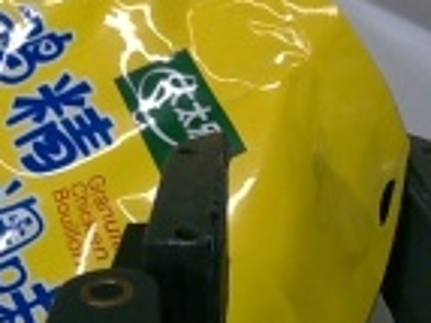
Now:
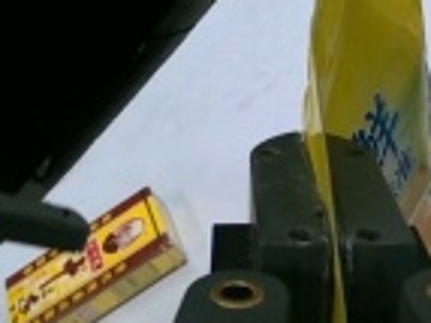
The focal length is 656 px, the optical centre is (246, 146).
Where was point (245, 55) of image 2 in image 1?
out of view
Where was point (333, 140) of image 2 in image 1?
moved
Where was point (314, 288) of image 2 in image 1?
on the gripper
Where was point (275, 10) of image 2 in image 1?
out of view
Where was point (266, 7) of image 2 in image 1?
out of view
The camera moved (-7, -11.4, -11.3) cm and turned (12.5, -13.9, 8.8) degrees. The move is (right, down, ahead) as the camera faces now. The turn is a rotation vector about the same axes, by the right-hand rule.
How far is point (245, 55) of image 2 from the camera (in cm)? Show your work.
In image 1: out of view, so can't triangulate
Estimated depth ≈ 52.7 cm
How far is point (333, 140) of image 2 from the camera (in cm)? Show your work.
In image 1: it moved, so can't triangulate
Estimated depth ≈ 11.4 cm
